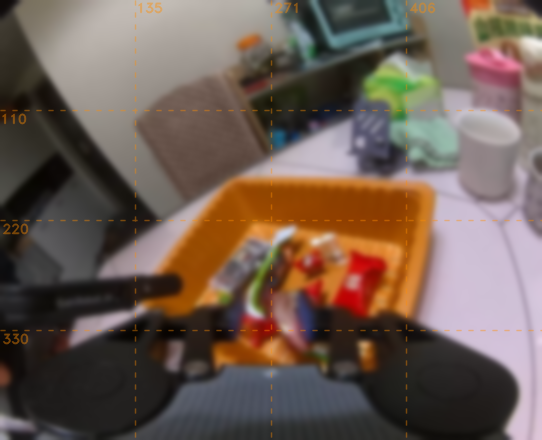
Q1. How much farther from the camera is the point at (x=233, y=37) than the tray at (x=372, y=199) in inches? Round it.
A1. about 27 inches

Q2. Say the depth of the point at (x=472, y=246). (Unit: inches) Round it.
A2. about 8 inches

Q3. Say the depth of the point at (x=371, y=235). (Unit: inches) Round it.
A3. about 11 inches

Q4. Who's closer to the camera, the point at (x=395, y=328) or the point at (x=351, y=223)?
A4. the point at (x=395, y=328)

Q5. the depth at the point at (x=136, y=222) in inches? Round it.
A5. about 101 inches

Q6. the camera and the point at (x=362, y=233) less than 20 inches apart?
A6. yes

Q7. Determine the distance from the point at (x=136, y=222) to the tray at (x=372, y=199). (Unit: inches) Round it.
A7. about 112 inches

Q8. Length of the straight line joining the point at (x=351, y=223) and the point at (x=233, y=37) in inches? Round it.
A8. about 45 inches

